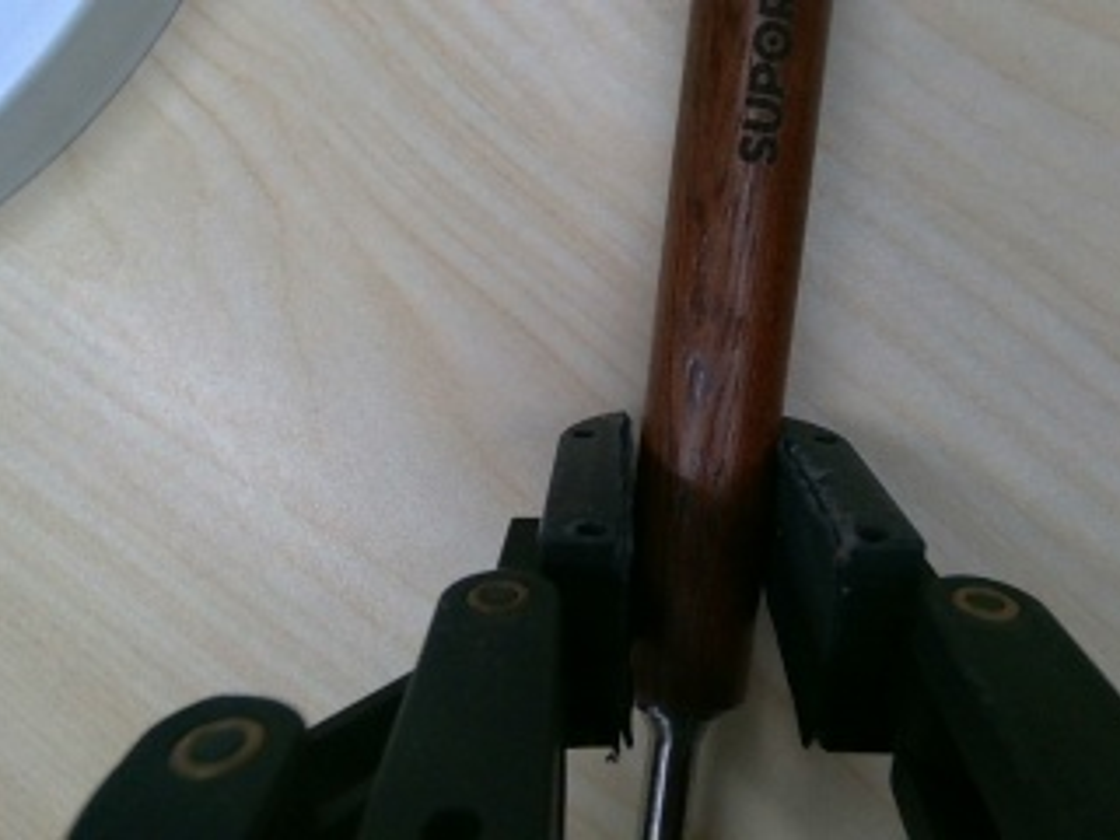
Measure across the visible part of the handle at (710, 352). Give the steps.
Physical span ≈ 1.4 cm
Opposite edges: (657, 346), (785, 361)
Span in pixels = √((785 - 657)² + (361 - 346)²) = 129 px
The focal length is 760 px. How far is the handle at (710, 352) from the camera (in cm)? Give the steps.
Depth = focal length · physical span / span in pixels = 760 · 1.4 / 129 = 8.2 cm
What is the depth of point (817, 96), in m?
0.078
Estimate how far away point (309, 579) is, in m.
0.112
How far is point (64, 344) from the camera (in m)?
0.112
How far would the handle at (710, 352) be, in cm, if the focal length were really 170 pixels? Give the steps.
Depth = focal length · physical span / span in pixels = 170 · 1.4 / 129 = 1.8 cm
